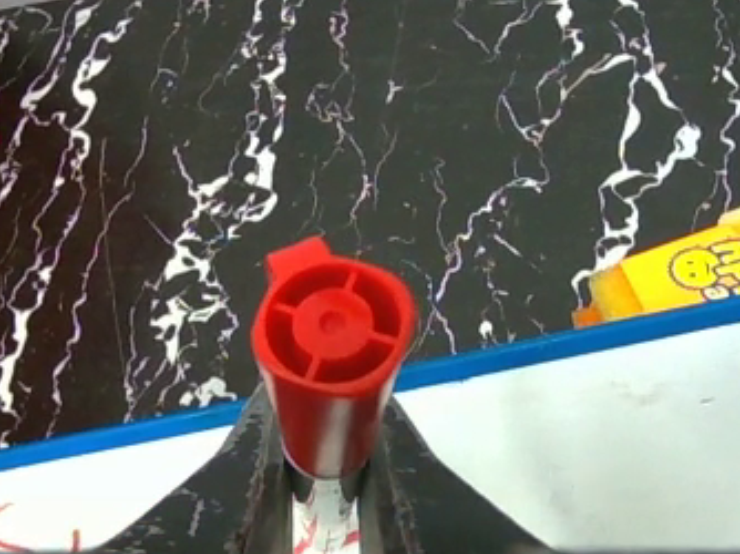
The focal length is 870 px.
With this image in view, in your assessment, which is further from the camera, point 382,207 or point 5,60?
point 5,60

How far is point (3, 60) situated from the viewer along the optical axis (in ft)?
2.032

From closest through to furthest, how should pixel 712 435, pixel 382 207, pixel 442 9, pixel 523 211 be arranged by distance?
pixel 712 435, pixel 523 211, pixel 382 207, pixel 442 9

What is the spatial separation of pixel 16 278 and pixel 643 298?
1.178 ft

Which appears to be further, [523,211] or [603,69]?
[603,69]

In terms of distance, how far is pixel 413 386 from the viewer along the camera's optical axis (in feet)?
0.681

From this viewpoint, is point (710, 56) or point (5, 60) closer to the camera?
point (710, 56)

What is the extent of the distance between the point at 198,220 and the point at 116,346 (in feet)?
0.273

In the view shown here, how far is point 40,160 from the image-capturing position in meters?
0.547

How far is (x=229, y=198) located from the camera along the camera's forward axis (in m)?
0.482

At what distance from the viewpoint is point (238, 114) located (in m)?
0.515

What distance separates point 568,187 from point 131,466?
0.871ft

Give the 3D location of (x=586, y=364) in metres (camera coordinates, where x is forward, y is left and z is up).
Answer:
(0.201, -0.050, -0.020)

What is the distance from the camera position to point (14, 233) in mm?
519

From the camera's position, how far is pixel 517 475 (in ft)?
0.669

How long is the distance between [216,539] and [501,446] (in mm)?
132

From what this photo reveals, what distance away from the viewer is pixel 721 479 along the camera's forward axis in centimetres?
19.6

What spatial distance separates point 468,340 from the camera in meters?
0.392

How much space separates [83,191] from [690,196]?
34.1 centimetres

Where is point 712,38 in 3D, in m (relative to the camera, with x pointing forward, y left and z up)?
(0.440, -0.171, 0.119)

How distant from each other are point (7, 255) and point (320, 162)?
199 millimetres

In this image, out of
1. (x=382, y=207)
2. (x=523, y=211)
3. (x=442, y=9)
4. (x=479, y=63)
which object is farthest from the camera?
(x=442, y=9)

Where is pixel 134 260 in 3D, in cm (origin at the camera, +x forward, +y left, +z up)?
(47.8, 13.1, 0.9)
